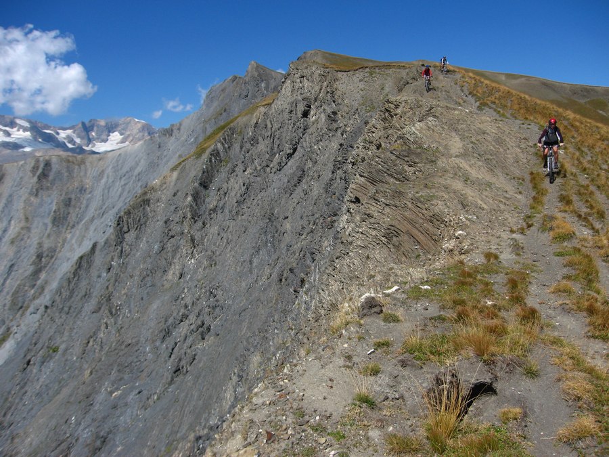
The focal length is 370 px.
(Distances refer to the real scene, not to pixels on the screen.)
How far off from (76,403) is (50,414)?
423cm

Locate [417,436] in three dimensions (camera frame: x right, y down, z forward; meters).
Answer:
(1.56, 2.87, 5.12)

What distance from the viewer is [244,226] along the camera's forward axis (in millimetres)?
27578

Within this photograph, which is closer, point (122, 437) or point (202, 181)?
point (122, 437)

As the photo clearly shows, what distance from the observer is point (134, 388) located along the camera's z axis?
2464cm

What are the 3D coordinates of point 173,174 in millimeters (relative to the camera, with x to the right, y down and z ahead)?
(-14881, -6152, 42219)

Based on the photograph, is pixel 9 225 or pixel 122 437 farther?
pixel 9 225

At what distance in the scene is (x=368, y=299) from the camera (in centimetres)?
911

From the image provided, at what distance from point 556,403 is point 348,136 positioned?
18.7m

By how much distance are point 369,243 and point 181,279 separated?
72.2 ft

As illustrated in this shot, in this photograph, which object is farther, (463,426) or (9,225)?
(9,225)

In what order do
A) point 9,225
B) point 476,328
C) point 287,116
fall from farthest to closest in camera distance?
1. point 9,225
2. point 287,116
3. point 476,328

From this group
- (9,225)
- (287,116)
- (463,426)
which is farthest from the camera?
(9,225)

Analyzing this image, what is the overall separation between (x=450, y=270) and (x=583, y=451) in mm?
6349

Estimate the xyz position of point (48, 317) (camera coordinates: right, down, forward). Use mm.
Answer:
(-30337, 10500, 44000)

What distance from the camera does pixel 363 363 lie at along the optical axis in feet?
23.1

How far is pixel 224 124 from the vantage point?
5616 cm

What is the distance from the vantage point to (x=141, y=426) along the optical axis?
816 inches

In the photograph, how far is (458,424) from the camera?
509 cm

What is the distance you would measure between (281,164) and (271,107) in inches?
306

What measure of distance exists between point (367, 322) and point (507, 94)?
2643 cm

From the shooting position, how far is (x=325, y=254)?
14.5 metres

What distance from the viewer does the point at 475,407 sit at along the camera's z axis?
548cm
